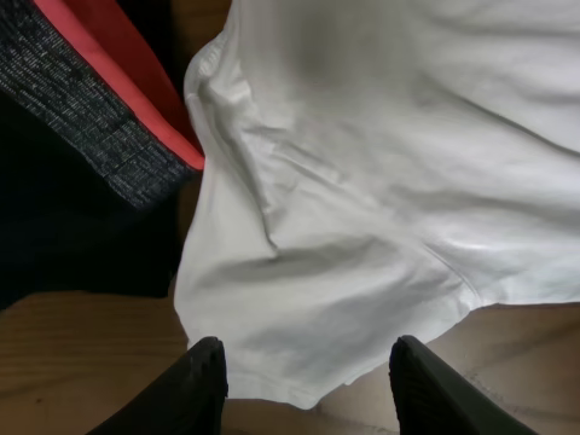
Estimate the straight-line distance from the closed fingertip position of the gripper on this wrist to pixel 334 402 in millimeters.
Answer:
191

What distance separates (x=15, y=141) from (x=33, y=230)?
4.3cm

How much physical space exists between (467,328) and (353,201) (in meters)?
0.107

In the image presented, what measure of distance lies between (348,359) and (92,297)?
0.600 ft

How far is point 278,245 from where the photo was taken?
0.241 m

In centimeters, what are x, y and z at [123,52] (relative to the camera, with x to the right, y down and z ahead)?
(-8.0, -8.0, 19.3)

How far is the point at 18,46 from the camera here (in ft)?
0.532

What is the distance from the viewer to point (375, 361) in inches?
9.59

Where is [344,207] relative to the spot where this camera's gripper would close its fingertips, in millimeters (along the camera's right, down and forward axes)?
(29, -40, 138)

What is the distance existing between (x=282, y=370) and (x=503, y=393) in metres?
0.141

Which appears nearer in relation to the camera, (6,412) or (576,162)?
(576,162)

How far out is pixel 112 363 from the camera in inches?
11.29

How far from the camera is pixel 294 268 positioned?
241mm

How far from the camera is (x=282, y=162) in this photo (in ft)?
0.756

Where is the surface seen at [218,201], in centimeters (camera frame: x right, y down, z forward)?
(-4.2, -1.0, 23.5)

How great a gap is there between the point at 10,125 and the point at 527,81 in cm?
25.8

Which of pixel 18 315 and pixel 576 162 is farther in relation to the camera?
pixel 18 315

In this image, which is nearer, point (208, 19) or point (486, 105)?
point (486, 105)

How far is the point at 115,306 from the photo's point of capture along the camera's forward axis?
0.280 m

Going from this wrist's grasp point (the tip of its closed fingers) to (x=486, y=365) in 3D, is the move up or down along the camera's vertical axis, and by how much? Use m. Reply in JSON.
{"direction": "down", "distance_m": 0.059}

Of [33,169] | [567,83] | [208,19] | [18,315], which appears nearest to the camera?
[33,169]

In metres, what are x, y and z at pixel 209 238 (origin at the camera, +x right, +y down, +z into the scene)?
(-0.049, 0.013, 0.244)

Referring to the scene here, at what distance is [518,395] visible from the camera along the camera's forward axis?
23.8cm

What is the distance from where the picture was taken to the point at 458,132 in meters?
0.216

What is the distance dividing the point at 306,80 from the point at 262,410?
0.219 m

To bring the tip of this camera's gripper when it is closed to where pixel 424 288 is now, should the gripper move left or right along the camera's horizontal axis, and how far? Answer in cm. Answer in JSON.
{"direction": "right", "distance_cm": 7.7}

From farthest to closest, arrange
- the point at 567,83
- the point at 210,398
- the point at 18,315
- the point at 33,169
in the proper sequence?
the point at 18,315
the point at 567,83
the point at 33,169
the point at 210,398
